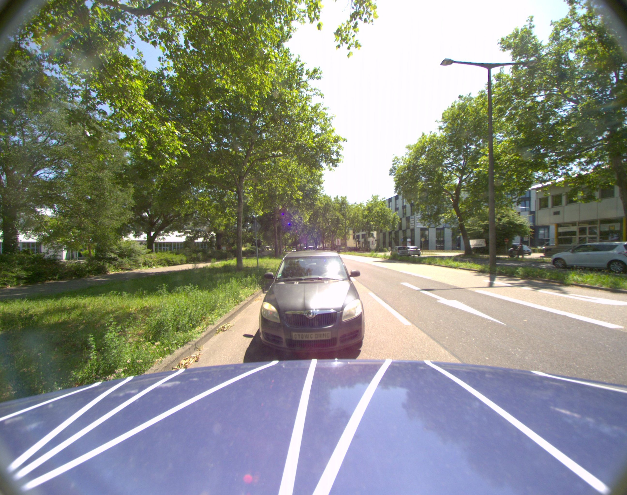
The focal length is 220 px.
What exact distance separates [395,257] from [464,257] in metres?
8.74

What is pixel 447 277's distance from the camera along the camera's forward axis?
36.2 ft

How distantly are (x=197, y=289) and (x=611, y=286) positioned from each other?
13532 mm

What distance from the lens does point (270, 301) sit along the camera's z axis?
366cm

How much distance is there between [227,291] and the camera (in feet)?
21.3

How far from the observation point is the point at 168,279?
1048cm

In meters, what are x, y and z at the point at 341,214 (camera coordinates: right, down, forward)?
(6.73, -8.90, 55.45)

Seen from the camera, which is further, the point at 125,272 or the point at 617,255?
the point at 125,272

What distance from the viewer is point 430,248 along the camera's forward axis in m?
61.4

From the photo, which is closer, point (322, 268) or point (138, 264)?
point (322, 268)

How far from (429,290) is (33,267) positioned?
17070mm

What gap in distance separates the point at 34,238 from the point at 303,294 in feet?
75.2

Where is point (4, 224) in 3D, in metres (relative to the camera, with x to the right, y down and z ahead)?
(-14.25, -1.16, 10.10)

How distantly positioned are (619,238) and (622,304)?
25797 mm

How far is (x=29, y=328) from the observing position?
4144mm

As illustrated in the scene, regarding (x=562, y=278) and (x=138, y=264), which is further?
(x=138, y=264)

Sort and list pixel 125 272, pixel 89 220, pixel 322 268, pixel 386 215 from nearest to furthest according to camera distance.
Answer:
pixel 322 268 < pixel 89 220 < pixel 125 272 < pixel 386 215

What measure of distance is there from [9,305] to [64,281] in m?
6.26

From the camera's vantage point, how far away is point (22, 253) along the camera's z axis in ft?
40.1

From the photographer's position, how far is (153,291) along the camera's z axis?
7560 millimetres

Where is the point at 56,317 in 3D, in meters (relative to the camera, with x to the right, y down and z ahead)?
(-5.90, 1.54, 5.03)

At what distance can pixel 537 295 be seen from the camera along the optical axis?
694 cm

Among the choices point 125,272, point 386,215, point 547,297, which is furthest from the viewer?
point 386,215
